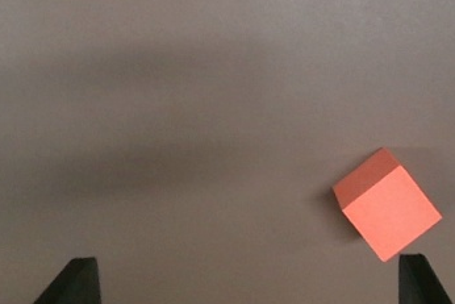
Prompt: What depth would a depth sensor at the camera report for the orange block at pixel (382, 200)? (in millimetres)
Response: Measured from the camera, the orange block at pixel (382, 200) is 419 mm away.

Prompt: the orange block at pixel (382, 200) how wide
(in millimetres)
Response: To grasp the orange block at pixel (382, 200), the gripper must open about 60 mm.

